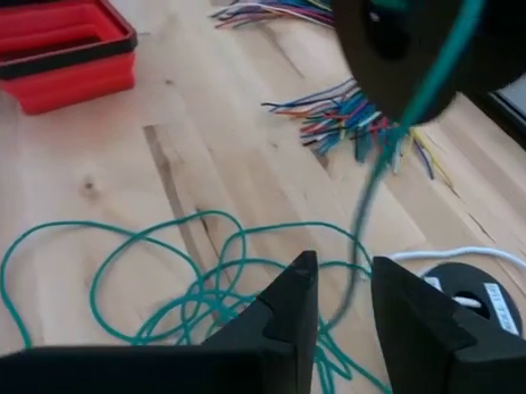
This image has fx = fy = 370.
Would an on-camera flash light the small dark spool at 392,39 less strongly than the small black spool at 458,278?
no

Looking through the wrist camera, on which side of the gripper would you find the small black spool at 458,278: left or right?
right

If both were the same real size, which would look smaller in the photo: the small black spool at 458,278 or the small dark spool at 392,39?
the small black spool

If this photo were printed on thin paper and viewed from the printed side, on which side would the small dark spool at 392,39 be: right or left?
right

